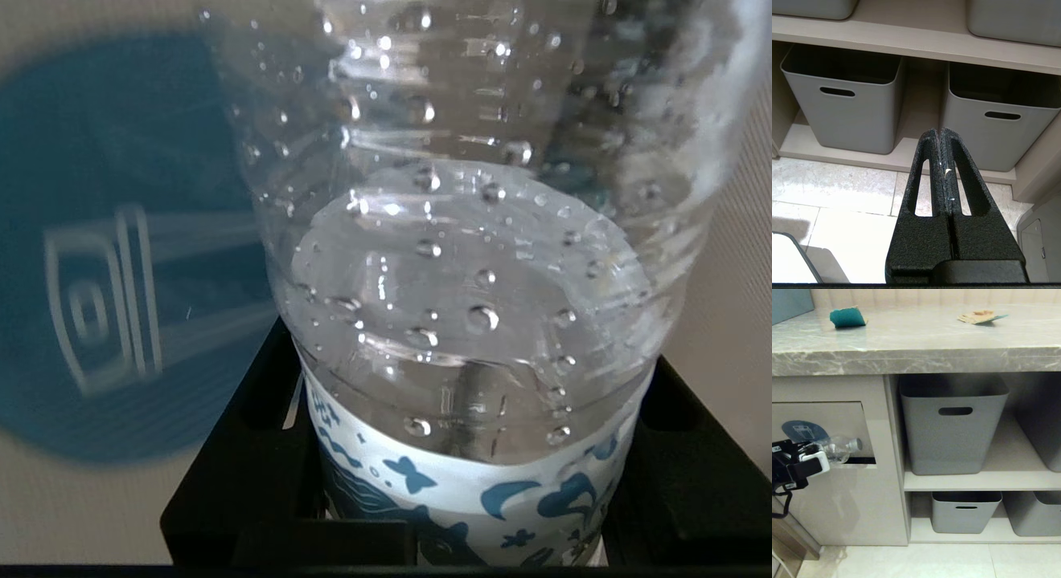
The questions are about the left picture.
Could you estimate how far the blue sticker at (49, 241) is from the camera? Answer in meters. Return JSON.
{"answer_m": 0.081}
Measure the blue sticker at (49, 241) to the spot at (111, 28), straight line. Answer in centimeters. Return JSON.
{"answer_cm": 3.3}
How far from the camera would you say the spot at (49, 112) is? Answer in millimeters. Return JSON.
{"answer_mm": 73}
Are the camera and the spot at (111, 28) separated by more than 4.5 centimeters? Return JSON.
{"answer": true}
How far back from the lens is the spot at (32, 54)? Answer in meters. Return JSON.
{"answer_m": 0.068}
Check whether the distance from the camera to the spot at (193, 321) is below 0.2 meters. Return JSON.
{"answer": true}
